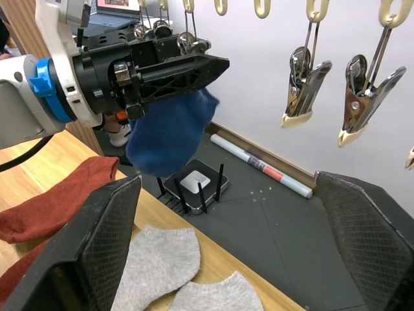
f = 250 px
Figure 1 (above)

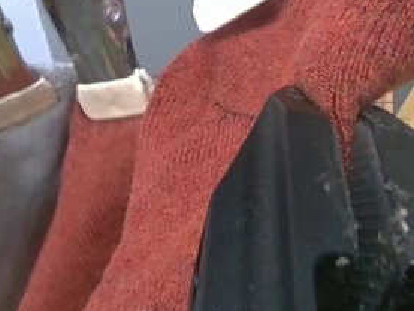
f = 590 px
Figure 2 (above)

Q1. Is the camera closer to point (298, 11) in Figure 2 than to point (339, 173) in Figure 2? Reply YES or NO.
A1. NO

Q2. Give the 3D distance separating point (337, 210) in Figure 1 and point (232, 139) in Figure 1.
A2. A straight line from point (337, 210) in Figure 1 to point (232, 139) in Figure 1 would be 50.2 inches long.

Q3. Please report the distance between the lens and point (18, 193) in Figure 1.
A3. The estimated depth of point (18, 193) in Figure 1 from the camera is 15.6 inches.

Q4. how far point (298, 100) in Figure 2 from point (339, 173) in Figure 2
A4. A string stretched from point (298, 100) in Figure 2 to point (339, 173) in Figure 2 would measure 0.7 inches.

